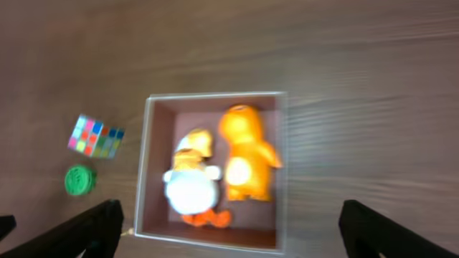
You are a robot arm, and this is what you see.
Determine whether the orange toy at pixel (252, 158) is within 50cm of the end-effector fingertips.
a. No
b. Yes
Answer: b
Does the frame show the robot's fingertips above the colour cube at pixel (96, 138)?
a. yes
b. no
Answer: b
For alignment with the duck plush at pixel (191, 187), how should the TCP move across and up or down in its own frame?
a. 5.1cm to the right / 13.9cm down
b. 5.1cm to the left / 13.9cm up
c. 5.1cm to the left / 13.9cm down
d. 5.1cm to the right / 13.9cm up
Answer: c
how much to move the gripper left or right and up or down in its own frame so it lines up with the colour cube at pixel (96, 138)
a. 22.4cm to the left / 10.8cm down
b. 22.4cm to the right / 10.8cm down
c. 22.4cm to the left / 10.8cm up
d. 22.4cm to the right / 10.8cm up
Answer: a
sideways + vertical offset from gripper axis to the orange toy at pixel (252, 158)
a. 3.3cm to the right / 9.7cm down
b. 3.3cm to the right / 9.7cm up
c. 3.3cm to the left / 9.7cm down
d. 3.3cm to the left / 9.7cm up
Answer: a
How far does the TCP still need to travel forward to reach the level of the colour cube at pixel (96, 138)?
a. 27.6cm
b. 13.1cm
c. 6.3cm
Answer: a
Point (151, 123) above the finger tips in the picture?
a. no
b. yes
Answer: b
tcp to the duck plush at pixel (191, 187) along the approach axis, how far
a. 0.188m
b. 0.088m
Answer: a
